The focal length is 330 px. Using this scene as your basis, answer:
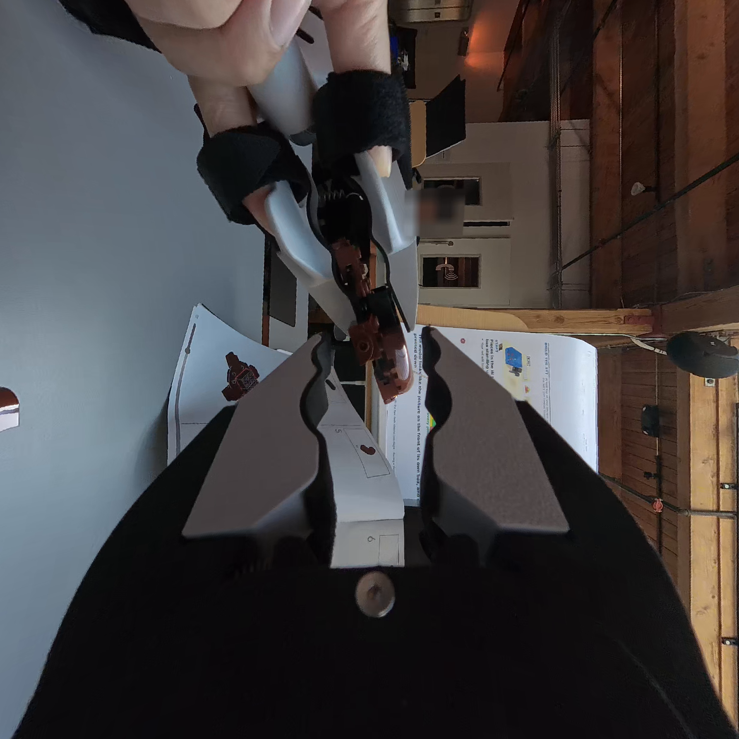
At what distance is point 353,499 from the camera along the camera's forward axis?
0.898 feet

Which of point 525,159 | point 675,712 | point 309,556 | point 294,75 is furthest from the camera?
point 525,159

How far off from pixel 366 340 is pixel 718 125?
4167mm

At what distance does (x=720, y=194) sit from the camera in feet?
8.259

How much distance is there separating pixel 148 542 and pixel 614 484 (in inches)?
192.15

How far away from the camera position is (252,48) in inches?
3.41

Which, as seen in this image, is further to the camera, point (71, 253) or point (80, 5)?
point (71, 253)

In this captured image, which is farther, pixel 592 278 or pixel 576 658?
pixel 592 278

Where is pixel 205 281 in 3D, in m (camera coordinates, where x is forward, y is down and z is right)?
(0.279, -0.072, -0.135)

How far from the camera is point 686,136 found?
257.9 cm

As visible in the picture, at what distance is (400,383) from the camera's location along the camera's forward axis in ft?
0.538

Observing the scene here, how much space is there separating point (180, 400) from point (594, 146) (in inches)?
211.22

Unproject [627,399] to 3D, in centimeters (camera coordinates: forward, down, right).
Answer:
(368.1, 34.6, 292.8)

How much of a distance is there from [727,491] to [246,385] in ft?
12.281

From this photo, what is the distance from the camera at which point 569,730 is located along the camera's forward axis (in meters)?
0.039

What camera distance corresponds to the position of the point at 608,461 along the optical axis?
3.821 m

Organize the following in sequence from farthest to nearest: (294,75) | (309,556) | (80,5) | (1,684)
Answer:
(1,684), (294,75), (80,5), (309,556)

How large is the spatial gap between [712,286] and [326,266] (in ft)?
12.005

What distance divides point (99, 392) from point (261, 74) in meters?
0.177

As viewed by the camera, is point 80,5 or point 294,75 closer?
point 80,5

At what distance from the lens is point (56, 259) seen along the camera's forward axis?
162mm

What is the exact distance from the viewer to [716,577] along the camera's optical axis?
2515 millimetres

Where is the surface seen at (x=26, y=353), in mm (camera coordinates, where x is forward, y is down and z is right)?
(151, -7, -150)
